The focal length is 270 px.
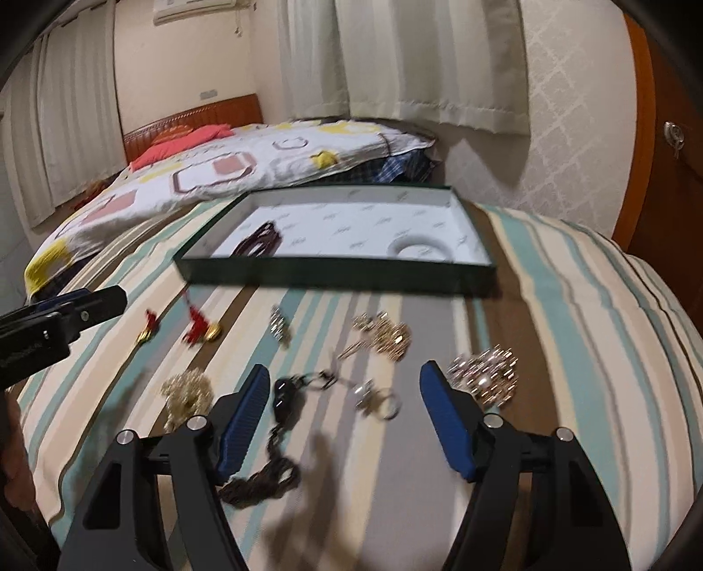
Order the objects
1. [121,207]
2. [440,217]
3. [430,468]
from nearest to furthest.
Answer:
[430,468] < [440,217] < [121,207]

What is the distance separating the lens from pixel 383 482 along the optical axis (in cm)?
11.8

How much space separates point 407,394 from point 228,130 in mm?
2309

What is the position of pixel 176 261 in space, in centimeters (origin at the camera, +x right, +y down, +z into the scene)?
(-18.0, -4.2, 24.9)

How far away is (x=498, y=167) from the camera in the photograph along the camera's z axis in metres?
0.689

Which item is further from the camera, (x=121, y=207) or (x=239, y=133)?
(x=239, y=133)

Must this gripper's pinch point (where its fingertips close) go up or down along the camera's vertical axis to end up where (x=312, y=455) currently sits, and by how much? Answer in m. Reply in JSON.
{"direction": "down", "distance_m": 0.050}

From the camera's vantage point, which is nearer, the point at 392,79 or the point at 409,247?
the point at 409,247

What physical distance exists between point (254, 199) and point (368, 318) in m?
0.312

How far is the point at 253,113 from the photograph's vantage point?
81.30 inches

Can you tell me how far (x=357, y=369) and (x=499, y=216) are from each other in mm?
319

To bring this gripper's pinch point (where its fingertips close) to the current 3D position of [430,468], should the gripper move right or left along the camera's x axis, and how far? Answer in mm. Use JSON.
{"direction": "right", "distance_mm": 47}

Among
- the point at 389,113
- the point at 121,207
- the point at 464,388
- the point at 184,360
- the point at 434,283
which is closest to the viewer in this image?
the point at 464,388

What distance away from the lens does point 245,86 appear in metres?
1.907

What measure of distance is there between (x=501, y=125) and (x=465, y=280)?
669mm

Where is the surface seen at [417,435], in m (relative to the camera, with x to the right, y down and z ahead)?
(0.043, 0.078, 0.137)

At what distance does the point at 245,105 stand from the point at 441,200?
2.631 meters

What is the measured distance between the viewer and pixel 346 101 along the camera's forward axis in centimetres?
107.1

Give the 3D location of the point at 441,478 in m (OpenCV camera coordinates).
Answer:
(0.053, 0.096, 0.115)

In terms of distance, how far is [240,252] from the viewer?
29.6cm

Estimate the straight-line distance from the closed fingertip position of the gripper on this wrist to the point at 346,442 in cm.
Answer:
4.5

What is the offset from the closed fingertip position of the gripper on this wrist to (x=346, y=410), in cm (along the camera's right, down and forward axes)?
(0.1, 3.0, 2.5)

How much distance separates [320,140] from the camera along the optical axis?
2.572 feet

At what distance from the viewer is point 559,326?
181 mm

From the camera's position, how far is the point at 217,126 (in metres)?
1.671

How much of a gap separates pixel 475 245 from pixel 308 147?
694 mm

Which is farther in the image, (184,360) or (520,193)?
(520,193)
